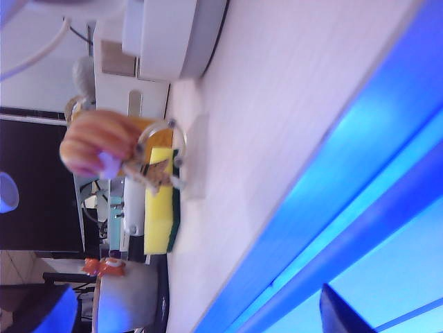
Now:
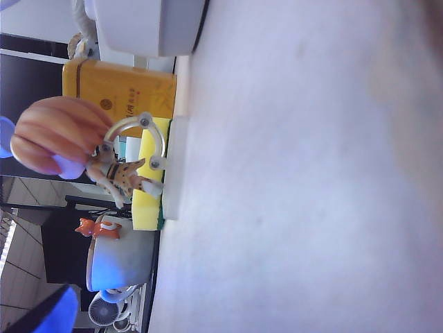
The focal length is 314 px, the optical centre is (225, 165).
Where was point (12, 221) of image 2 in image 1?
out of view
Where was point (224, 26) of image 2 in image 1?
[248, 23]
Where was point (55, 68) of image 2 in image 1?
[54, 129]
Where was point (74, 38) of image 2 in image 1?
[70, 102]
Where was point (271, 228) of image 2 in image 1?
[317, 53]
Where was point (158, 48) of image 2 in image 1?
[181, 69]
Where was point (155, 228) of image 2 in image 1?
[165, 250]
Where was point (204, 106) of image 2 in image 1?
[231, 86]
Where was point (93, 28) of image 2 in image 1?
[92, 88]
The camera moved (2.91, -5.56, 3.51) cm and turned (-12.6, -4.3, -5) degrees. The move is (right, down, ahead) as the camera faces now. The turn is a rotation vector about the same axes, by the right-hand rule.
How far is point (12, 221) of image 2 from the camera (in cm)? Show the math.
Match in image 1: out of view, so can't triangulate
Estimated depth ≈ 460.1 cm
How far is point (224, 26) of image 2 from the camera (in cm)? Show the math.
Match in image 1: (248, 23)
Lens distortion: small
Without the rotation = (248, 23) rotated by (12.6, 4.3, 5) degrees = (294, -69)
Parallax in y = -69 - 26 = -95 px
Pixels from centre = -69 - 165 = -234 px
Depth = (focal length · move down - pixels from centre · move ahead) / parallax = (314 · (-5.56) - (-234) · 3.51) / (-95) = (-1745.84 - (-821.34)) / (-95) = -924.5 / (-95) = 9.7 cm
